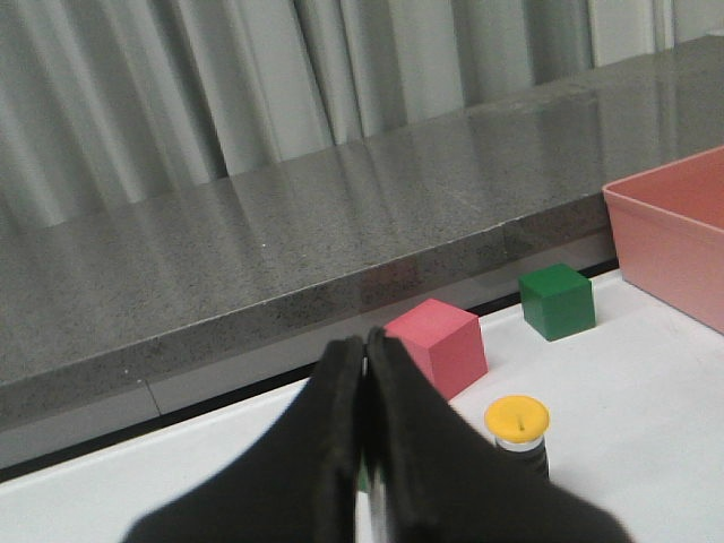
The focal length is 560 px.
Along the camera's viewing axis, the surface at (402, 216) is 25.5 in out.
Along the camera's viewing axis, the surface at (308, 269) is 22.3 in out.
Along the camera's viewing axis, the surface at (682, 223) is 18.4 in out.
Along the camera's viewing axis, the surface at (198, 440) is 20.1 in out.
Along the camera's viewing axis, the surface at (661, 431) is 15.6 in out.
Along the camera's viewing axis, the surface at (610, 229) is 23.2 in out.
